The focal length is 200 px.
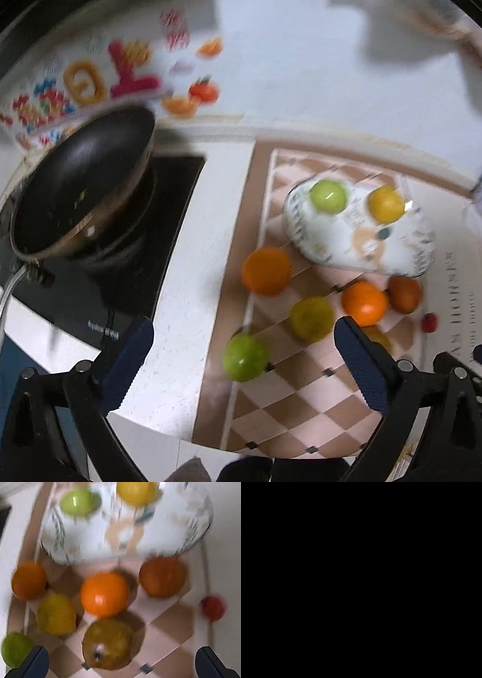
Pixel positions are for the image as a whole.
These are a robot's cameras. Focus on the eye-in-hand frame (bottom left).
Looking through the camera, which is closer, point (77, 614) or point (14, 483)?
point (77, 614)

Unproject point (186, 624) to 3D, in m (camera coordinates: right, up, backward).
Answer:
(0.085, -0.056, -0.241)

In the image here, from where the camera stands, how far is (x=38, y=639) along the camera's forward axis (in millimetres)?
294

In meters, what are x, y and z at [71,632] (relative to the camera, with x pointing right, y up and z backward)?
(-0.069, -0.073, -0.269)

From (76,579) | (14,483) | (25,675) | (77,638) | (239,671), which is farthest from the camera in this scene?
(14,483)

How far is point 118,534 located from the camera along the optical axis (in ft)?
1.002

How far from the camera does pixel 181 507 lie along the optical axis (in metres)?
0.289

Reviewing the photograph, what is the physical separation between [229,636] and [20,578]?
0.311 metres

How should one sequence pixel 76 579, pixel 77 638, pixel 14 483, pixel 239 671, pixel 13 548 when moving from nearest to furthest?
pixel 239 671 → pixel 77 638 → pixel 76 579 → pixel 13 548 → pixel 14 483

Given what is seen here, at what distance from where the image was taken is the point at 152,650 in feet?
0.795

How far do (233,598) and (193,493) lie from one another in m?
0.169

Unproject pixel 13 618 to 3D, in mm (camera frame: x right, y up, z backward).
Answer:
(-196, -68, -322)

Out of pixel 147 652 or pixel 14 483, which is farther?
pixel 14 483

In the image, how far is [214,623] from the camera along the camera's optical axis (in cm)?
23.1

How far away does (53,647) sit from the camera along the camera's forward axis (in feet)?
0.925

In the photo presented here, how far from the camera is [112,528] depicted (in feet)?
1.024

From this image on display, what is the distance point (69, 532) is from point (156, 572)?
0.187 metres

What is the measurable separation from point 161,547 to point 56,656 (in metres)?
0.222

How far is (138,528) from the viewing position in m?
0.298

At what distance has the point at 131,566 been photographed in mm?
289

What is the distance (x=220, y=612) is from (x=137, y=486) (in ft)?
0.655

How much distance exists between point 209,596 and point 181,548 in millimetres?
72
